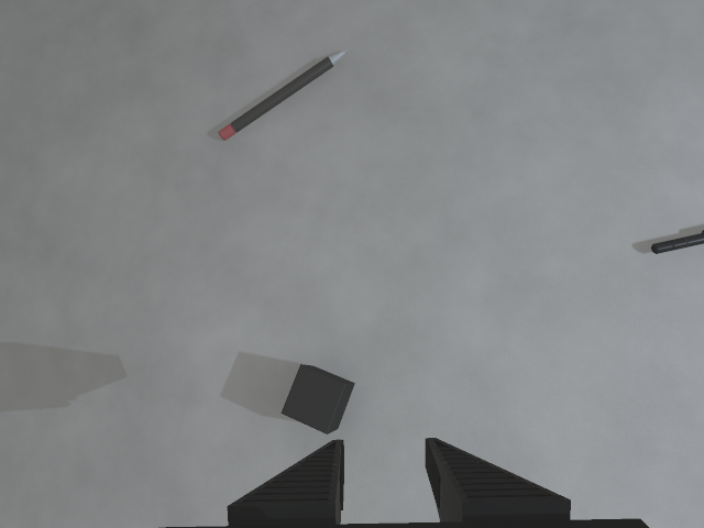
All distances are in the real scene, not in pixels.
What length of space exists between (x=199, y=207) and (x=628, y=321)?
11.81 inches

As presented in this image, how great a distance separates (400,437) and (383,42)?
289mm

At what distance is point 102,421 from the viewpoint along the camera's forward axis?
0.30 metres

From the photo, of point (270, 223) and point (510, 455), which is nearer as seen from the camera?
point (510, 455)

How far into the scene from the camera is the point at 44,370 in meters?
0.32

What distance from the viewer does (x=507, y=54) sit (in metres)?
0.32

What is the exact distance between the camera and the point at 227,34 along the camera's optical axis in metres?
0.37

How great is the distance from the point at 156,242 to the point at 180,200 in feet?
0.12

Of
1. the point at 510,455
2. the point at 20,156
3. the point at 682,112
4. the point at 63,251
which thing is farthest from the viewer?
the point at 20,156

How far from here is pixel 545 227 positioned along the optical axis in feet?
0.92

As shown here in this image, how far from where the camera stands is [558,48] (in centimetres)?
31.0

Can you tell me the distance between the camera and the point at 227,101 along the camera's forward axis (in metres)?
0.35

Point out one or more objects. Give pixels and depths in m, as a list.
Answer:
- cube (318, 398): 0.248 m
- pen (279, 96): 0.334 m

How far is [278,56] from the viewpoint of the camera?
1.161ft

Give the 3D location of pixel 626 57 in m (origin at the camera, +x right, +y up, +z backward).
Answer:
(0.189, 0.142, -0.298)

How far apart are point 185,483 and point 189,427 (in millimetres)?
34

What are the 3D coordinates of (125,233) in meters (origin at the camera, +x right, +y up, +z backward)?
(-0.176, 0.024, -0.337)

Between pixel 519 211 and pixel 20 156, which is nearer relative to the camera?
pixel 519 211
